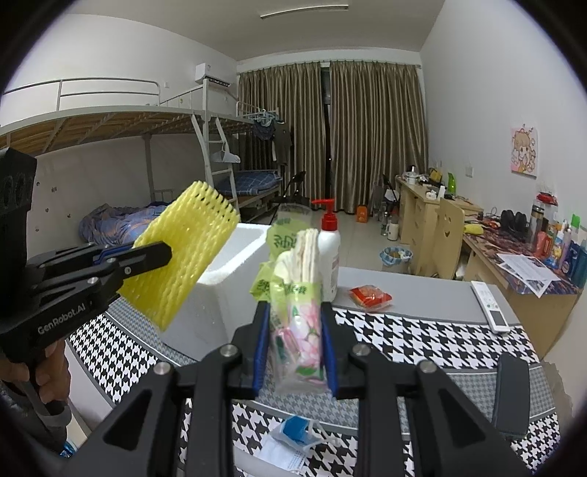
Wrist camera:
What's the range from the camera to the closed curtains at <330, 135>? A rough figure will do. I'd say 2.95 m.
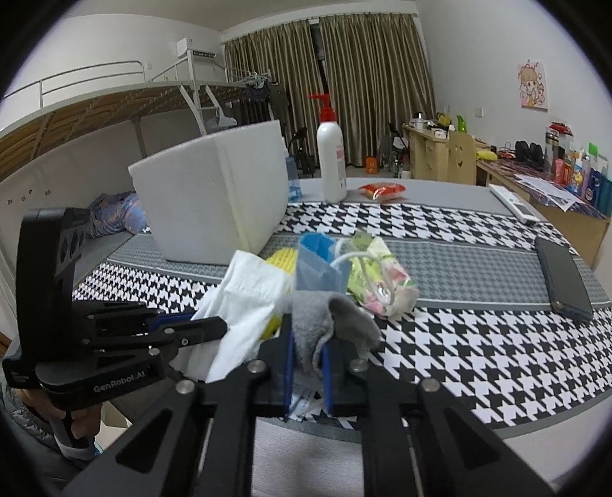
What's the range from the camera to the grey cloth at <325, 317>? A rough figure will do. I'd say 0.10 m.
